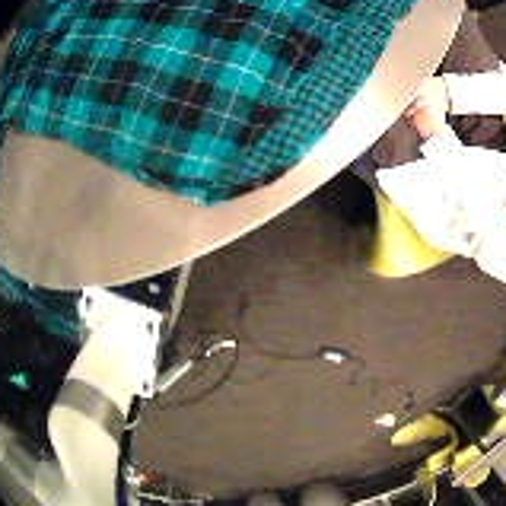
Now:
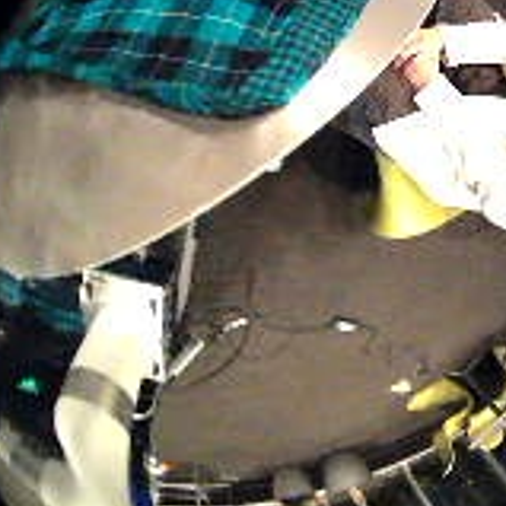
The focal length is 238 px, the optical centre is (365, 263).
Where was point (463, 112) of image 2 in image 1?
[463, 165]
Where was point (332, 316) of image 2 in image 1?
[321, 346]
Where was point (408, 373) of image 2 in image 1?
[394, 407]
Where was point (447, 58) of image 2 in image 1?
[452, 108]
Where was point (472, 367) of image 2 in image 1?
[459, 403]
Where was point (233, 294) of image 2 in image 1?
[224, 317]
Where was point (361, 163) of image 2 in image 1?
[360, 195]
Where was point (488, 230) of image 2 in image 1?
[479, 275]
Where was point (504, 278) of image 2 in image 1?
[495, 318]
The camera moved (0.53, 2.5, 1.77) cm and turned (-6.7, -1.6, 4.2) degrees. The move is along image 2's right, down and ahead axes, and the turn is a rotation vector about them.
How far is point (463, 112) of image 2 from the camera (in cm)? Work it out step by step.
Same point in image 1: (463, 165)
Lens distortion: too large to triangulate
Estimated depth ≈ 39.1 cm
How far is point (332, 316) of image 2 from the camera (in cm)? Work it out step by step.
Same point in image 1: (321, 346)
Lens distortion: small
Corrected for the turn = (321, 346) rotated by (6.7, 1.6, -4.2) degrees = (334, 318)
Shift in x = 334 − 332 = 2 px, too small to triangulate
Estimated depth ≈ 130.1 cm
